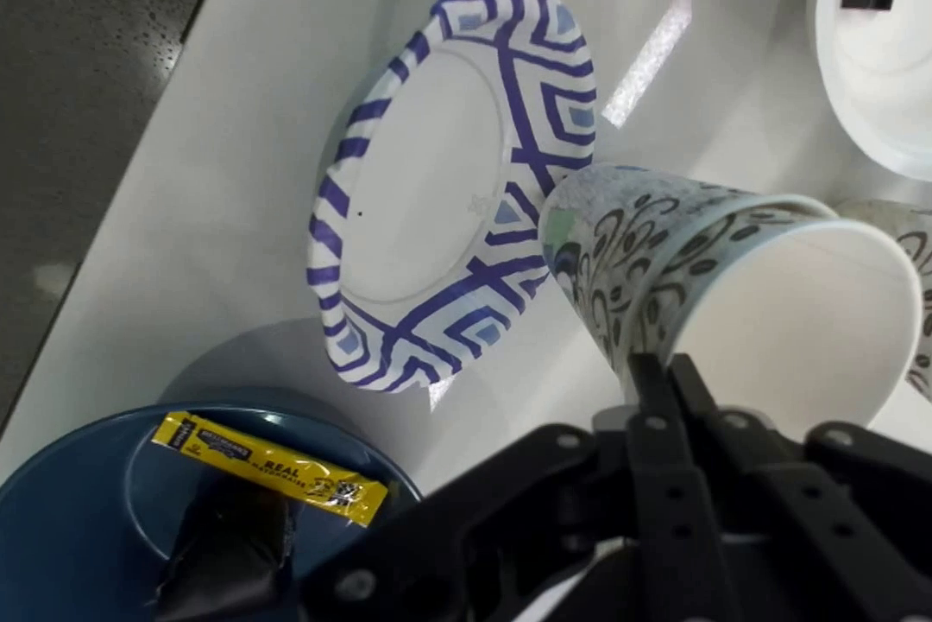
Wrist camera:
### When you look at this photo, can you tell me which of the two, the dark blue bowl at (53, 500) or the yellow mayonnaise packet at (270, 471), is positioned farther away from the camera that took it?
yellow mayonnaise packet

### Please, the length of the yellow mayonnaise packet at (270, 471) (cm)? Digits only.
10.9

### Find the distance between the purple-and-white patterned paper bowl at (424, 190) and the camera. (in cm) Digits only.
27.8

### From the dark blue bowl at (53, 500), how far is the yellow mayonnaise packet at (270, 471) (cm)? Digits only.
8.3

